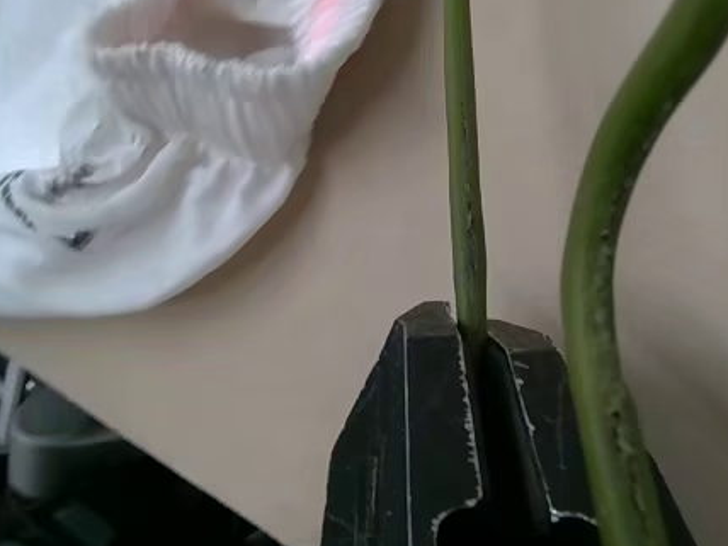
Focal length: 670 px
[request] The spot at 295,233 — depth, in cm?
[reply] 14.6 centimetres or so.
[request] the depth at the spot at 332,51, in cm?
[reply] Looks like 13.3 centimetres.
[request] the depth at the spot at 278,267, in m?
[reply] Maybe 0.149 metres.
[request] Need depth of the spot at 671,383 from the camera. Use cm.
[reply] 10.1 centimetres, roughly.
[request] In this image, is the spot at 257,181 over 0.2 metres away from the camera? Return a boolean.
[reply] false
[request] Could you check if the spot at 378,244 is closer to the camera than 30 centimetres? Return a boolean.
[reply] true
